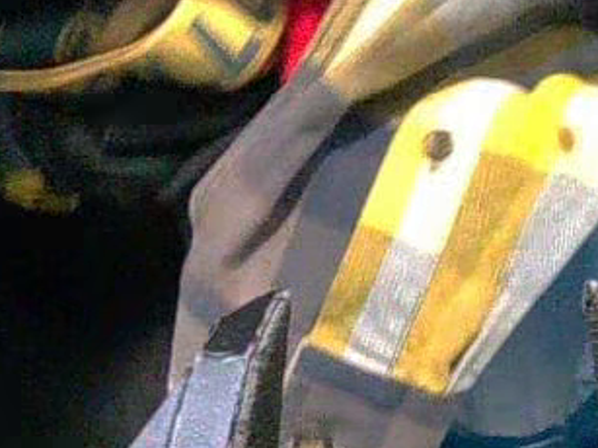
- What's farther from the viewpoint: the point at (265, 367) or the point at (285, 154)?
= point at (285, 154)
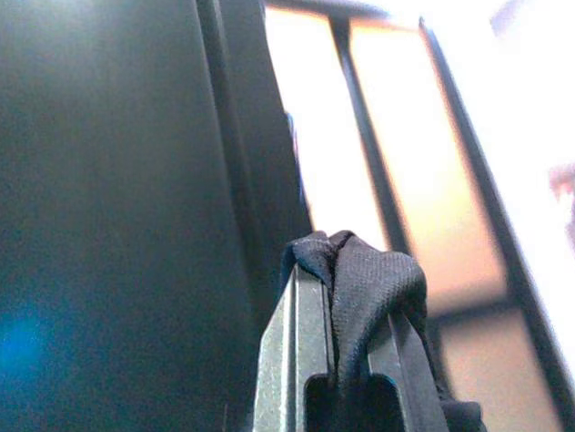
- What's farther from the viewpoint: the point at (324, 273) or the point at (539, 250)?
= point at (539, 250)
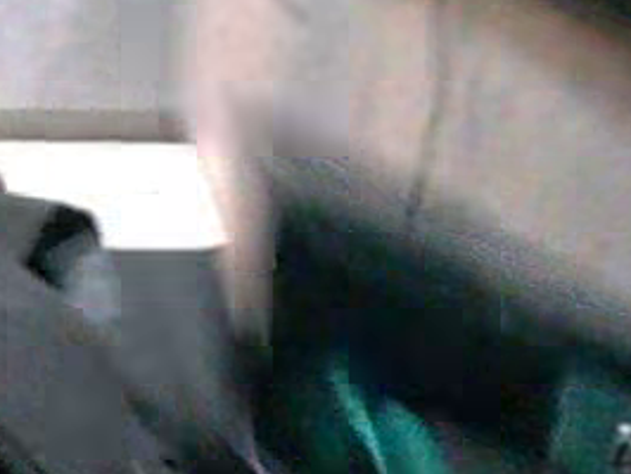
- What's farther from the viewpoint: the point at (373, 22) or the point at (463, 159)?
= point at (373, 22)
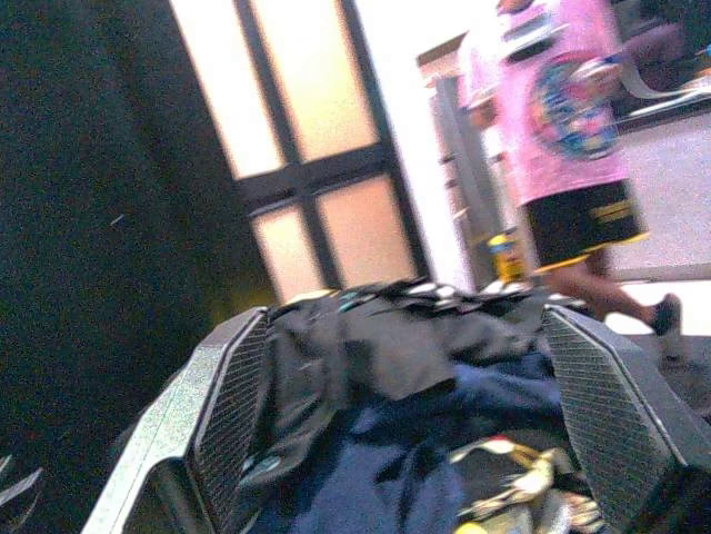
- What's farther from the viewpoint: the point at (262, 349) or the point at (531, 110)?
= point at (531, 110)
